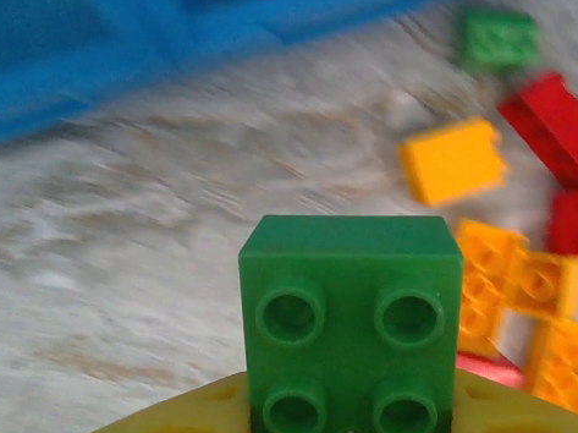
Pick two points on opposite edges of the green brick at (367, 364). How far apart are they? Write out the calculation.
Actual size ≈ 3.0 cm
Opposite edges: (248, 364), (453, 364)
Size in the image = 453 − 248 = 205 px
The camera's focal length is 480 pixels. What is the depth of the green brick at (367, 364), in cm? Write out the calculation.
Distance from the camera = focal length × actual size / size in the image = 480 × 3.0 / 205 = 7.0 cm
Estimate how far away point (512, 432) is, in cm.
6.6
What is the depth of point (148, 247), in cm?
24.7
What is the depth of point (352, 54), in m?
0.247
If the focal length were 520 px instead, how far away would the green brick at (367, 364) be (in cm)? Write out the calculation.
Distance from the camera = focal length × actual size / size in the image = 520 × 3.0 / 205 = 7.6 cm
